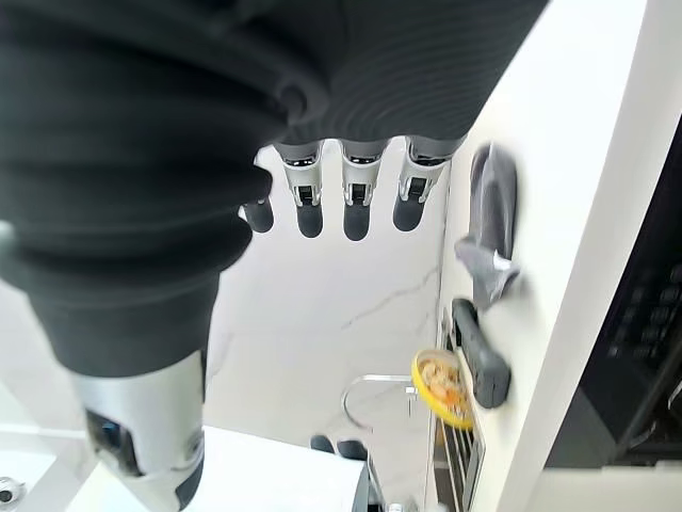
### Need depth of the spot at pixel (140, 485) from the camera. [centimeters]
~7.4 cm.

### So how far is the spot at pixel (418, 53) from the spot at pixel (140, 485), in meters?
~0.107 m.

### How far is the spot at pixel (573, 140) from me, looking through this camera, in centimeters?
~25.7 cm.

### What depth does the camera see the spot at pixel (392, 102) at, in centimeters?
~7.6 cm.

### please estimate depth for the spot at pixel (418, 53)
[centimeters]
~6.4 cm.

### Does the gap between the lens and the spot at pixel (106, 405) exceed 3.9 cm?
Yes.

